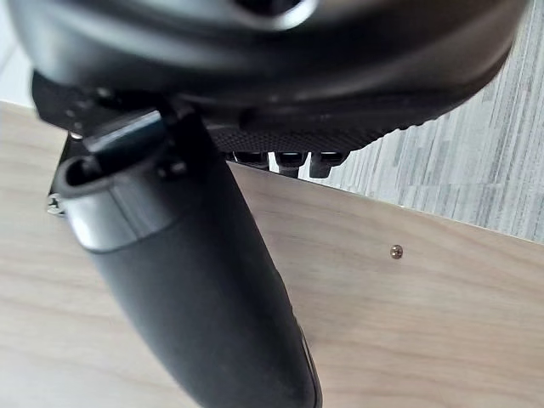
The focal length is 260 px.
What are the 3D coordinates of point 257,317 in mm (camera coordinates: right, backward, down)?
(-5, -64, 28)

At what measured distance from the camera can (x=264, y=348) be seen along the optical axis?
0.216ft

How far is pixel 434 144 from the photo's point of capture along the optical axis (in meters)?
0.913

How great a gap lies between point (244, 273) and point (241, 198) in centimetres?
1.9

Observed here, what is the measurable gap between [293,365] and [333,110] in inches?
2.81

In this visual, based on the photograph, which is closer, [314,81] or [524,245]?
[314,81]

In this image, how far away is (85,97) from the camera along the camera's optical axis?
0.169 feet

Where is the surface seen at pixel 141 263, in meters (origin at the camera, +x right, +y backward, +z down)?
(-0.027, -0.052, 0.012)

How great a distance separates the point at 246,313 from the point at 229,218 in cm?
2.3

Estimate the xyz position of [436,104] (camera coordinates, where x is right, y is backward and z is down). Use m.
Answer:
(0.037, -0.060, -0.024)

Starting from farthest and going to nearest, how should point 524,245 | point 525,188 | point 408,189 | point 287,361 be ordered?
point 408,189, point 525,188, point 524,245, point 287,361

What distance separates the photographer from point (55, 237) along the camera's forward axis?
0.289 feet

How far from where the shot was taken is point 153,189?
4.9 cm

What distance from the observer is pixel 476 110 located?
2.630 ft

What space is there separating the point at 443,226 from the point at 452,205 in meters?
0.809

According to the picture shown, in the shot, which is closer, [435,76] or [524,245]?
[435,76]

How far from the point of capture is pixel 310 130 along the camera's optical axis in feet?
0.230

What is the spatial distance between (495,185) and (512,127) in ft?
0.537

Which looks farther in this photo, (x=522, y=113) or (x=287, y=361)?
(x=522, y=113)

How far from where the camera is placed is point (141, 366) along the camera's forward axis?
92 millimetres

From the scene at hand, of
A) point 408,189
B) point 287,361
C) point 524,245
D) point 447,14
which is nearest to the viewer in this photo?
point 447,14

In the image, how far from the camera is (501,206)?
681mm

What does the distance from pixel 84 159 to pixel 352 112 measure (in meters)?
0.058
